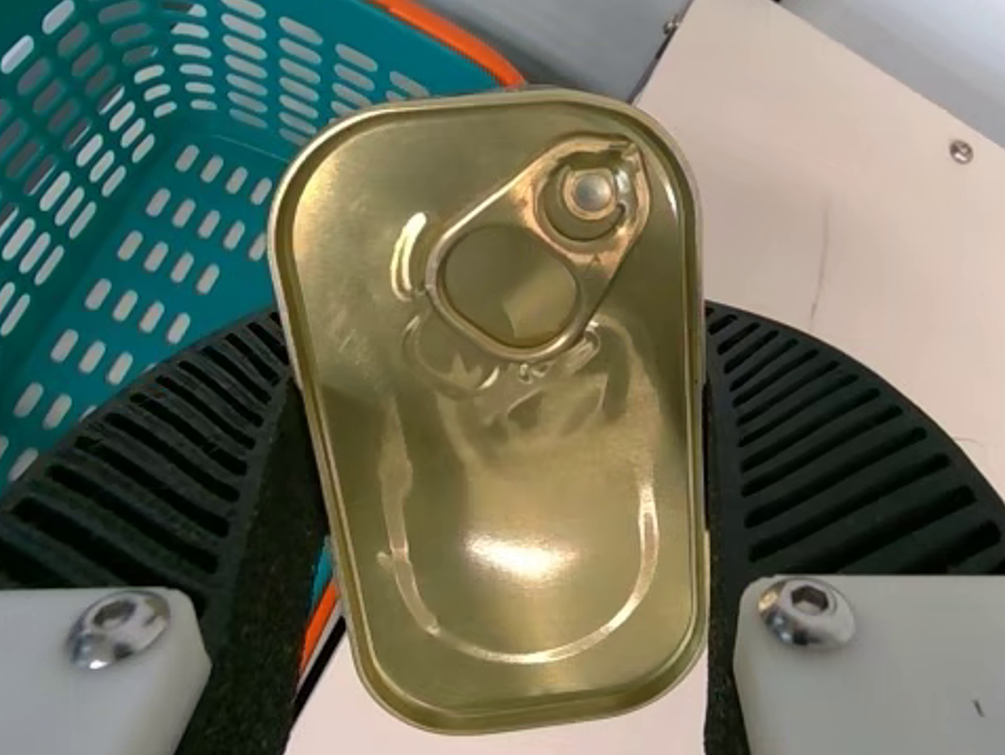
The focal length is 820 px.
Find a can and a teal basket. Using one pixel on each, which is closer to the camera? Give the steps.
Can: pixel (483, 254), depth ≈ 10.7 cm
Teal basket: pixel (119, 81), depth ≈ 48.1 cm
Compare the depths: 10.7 < 48.1
Closer to the camera: can
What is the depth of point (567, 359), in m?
0.110
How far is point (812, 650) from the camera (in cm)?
6.5
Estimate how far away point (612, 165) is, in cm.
10.6
